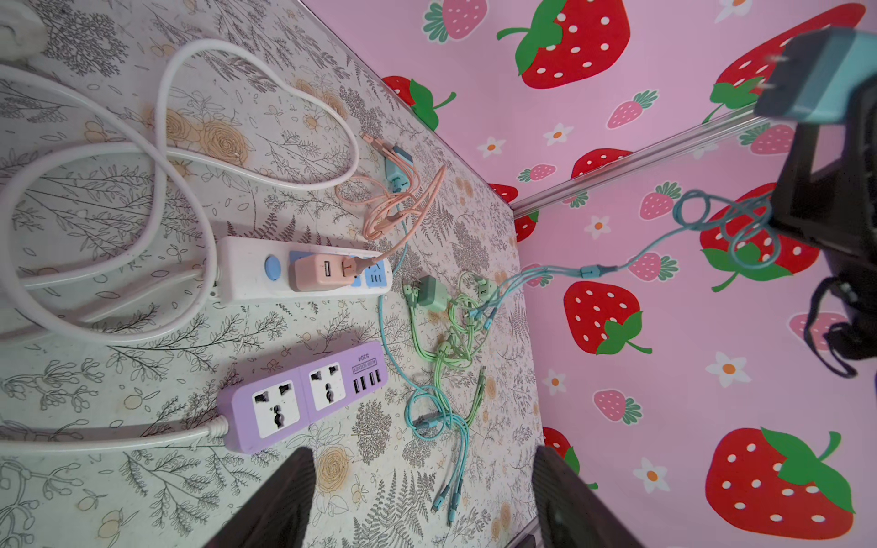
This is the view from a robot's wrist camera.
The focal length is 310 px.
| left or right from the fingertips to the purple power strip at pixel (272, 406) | left |
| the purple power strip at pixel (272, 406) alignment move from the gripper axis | left: 12.1 centimeters, down: 10.4 centimeters |
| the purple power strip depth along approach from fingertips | 12.2 centimeters |
